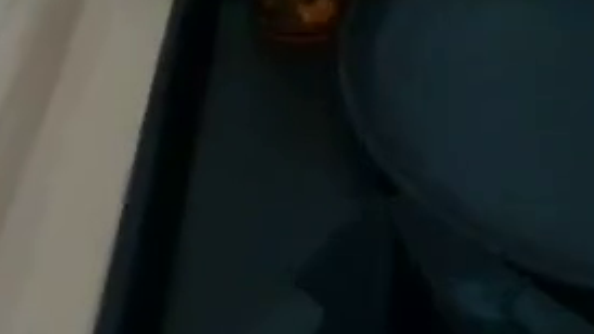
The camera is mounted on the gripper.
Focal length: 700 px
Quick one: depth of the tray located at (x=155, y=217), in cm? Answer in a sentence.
Measured from the camera, the tray located at (x=155, y=217) is 30.8 centimeters away.
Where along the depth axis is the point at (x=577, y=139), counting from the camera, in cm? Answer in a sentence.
From where the picture was taken, the point at (x=577, y=139) is about 31.3 centimeters away.
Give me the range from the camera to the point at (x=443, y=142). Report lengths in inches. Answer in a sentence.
Seen from the camera, the point at (x=443, y=142) lies at a depth of 12.6 inches.
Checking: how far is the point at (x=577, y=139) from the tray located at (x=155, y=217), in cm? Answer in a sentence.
The Euclidean distance from the point at (x=577, y=139) to the tray located at (x=155, y=217) measures 19.2 centimeters.
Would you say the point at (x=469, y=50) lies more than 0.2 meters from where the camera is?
yes
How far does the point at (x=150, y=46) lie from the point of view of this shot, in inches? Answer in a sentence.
In camera coordinates, the point at (x=150, y=46) has a depth of 15.6 inches.
